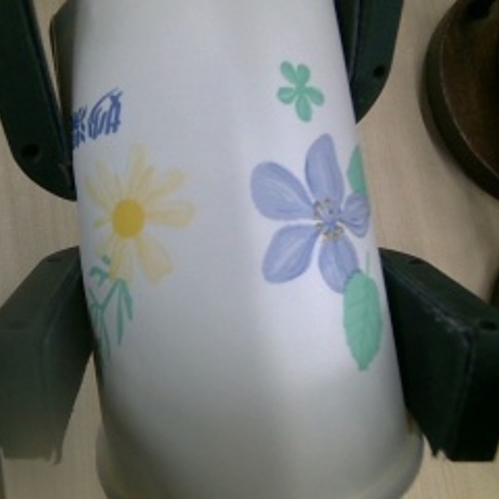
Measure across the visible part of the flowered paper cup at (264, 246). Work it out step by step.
Actual size ≈ 4.1 cm
Endpoints: (84, 262), (372, 237)
Apparent size = √((372 − 84)² + (262 − 237)²) = 289 px
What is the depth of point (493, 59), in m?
0.169
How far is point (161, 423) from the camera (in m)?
0.058
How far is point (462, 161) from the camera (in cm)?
17.1
